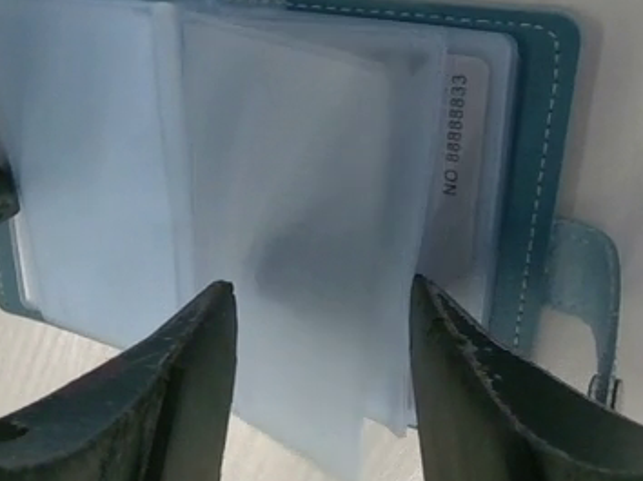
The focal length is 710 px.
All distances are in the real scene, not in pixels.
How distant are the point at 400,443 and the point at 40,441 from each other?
0.128 metres

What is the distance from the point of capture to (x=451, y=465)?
94mm

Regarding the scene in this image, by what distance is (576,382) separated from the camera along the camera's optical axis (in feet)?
0.513

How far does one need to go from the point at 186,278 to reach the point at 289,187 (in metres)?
0.043

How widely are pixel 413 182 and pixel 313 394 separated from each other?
0.068 m

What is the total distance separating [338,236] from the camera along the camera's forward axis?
6.03 inches

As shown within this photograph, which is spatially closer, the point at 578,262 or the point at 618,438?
the point at 618,438

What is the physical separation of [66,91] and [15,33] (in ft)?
0.058

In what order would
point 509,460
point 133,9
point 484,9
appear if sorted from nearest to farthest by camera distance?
point 509,460, point 484,9, point 133,9

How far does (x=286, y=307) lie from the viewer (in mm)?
169

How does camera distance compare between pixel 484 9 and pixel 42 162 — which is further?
pixel 42 162

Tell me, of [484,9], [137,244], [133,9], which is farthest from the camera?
[137,244]

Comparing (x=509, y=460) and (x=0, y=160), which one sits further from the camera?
(x=0, y=160)

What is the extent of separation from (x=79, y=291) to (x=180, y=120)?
0.068 meters

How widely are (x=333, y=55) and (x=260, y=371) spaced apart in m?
0.086

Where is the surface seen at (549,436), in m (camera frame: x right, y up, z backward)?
(0.023, -0.020, -0.074)

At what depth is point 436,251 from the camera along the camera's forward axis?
0.480 ft

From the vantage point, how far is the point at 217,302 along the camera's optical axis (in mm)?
129

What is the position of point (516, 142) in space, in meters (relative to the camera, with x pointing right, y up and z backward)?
(0.037, 0.019, -0.133)

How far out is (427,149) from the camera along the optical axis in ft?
0.446

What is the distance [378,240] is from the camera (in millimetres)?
149

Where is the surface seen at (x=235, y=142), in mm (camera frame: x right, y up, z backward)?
(-19, 21, -153)

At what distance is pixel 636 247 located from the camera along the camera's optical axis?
13.8cm
